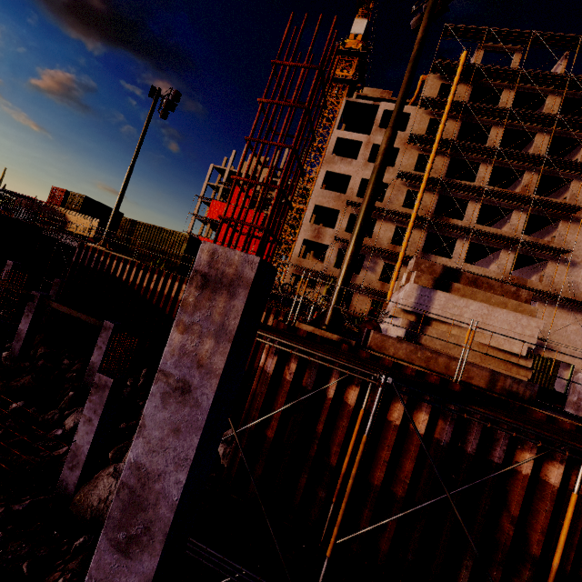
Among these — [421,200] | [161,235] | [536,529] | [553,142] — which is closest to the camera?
[536,529]

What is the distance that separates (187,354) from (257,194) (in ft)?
201

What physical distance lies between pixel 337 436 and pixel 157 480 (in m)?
4.79

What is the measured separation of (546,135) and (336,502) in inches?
1482

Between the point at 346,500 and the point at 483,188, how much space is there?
102ft

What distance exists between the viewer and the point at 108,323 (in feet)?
47.5

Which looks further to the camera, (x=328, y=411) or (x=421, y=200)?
(x=421, y=200)

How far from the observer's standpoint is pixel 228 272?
2627mm

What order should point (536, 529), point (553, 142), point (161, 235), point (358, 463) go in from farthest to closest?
1. point (553, 142)
2. point (161, 235)
3. point (536, 529)
4. point (358, 463)

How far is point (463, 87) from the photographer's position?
99.0 feet

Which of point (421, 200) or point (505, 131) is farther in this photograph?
point (505, 131)

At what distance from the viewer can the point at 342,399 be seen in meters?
6.67

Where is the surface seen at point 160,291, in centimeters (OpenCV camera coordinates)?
(-758, 3, 1691)

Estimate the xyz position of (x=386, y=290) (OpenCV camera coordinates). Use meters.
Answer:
(9.73, -0.05, 29.52)

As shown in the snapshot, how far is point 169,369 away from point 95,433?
8.05 meters

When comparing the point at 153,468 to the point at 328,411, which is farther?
the point at 328,411

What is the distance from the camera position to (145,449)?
2.60 m

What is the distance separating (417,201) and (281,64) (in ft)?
92.7

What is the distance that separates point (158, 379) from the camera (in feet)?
8.71

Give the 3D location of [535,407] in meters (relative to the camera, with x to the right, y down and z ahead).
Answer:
(5.32, 2.54, 6.34)

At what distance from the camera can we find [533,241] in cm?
2575

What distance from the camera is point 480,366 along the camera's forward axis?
7.27m

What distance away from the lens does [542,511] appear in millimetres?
5586
